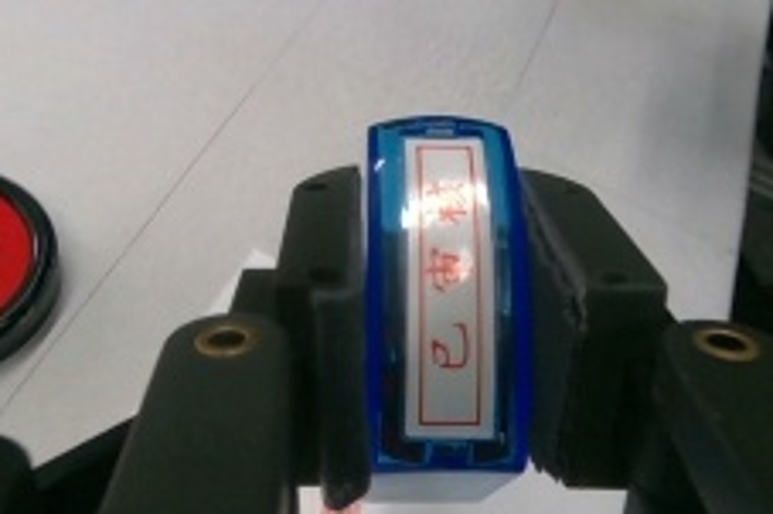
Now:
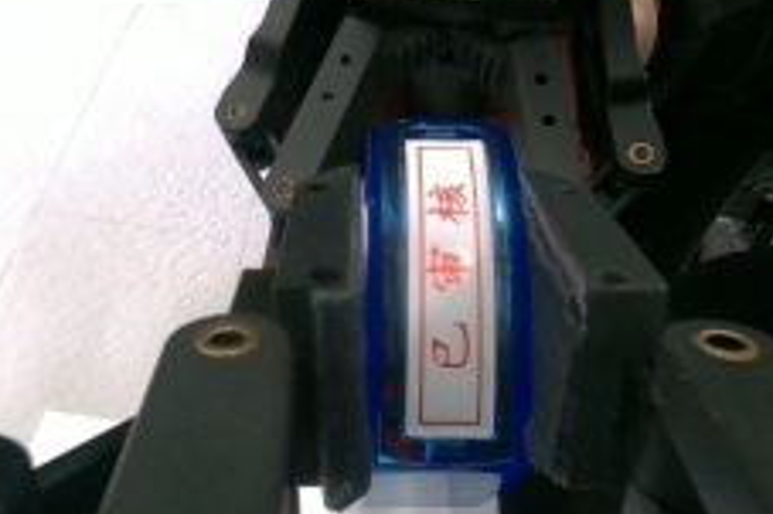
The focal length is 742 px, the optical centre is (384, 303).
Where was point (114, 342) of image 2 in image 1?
hidden
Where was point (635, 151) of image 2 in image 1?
moved
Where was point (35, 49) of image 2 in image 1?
out of view
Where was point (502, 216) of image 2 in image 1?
moved
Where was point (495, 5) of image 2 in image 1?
moved
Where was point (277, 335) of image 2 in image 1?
on the gripper
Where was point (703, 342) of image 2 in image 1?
on the gripper
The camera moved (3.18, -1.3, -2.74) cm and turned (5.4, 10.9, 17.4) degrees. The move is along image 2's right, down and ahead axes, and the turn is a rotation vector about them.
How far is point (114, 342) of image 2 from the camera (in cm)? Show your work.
Match in image 1: hidden, so can't triangulate
Depth ≈ 28.4 cm
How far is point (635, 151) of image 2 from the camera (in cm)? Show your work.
Match in image 1: it moved, so can't triangulate
Depth ≈ 15.9 cm
